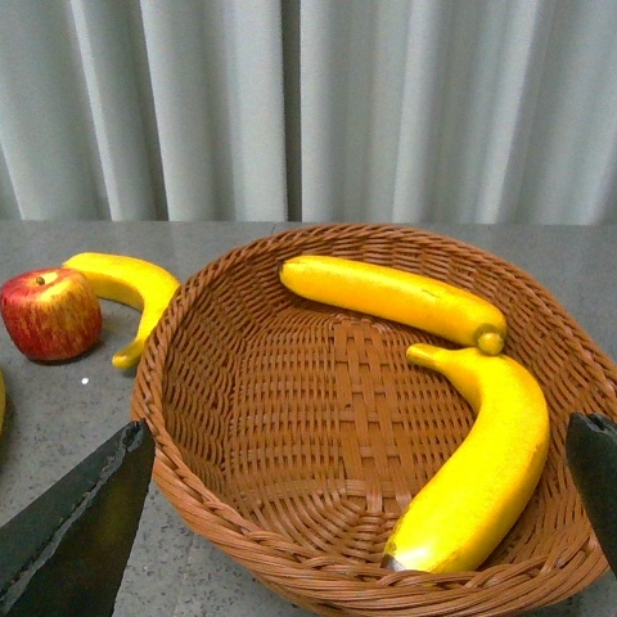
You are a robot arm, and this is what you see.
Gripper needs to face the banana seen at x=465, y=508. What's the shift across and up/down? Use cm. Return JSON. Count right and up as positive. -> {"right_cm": 6.3, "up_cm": -11.4}
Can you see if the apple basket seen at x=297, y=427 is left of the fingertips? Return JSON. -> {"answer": true}
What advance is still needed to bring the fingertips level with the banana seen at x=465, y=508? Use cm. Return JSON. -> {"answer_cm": 7.4}
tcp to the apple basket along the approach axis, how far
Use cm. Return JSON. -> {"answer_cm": 16.1}
